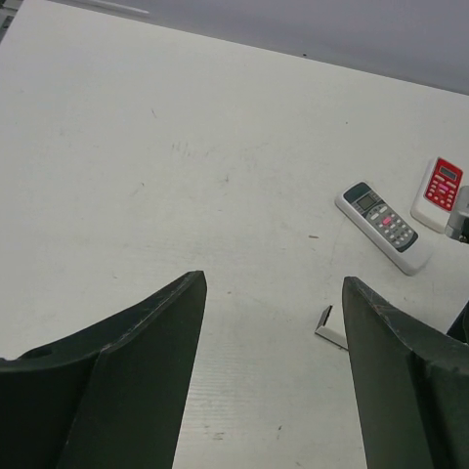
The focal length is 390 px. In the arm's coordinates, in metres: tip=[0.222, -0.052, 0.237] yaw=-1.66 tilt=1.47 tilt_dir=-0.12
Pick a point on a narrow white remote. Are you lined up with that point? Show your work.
Narrow white remote: at (407, 249)
Going straight down, the gripper lands at: (208, 395)
Offset right in the picture ≈ 0.213 m
Offset up in the picture ≈ 0.176 m
Picture right, in the arm's axes = (cos(yaw), sin(yaw)) = (cos(-1.66), sin(-1.66)) = (-0.089, -0.996)
Picture up, in the arm's axes = (-sin(yaw), cos(yaw)) = (0.996, -0.089)
Move = offset right * picture right + offset up * picture up = 0.213 * (-0.089, -0.996) + 0.176 * (0.996, -0.089) = (0.156, -0.228) m
Target = tip + move = (0.222, -0.052) + (0.156, -0.228) = (0.378, -0.280) m
Distance to move = sqrt(0.156^2 + (-0.228)^2) = 0.276 m
Lined up (within 0.02 m)? 0.276 >= 0.02, so no
